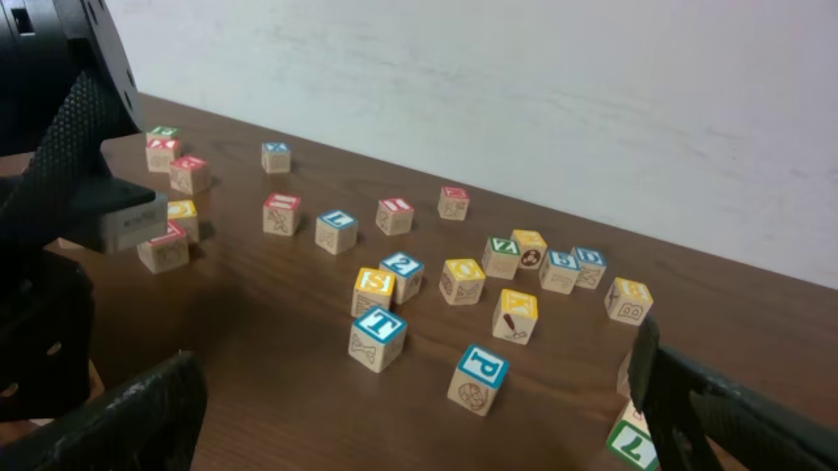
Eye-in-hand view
finger-to-pale block @ x=464, y=276 gap (mm): 285
the cube @ x=400, y=263 side relative to gripper (left/right): left
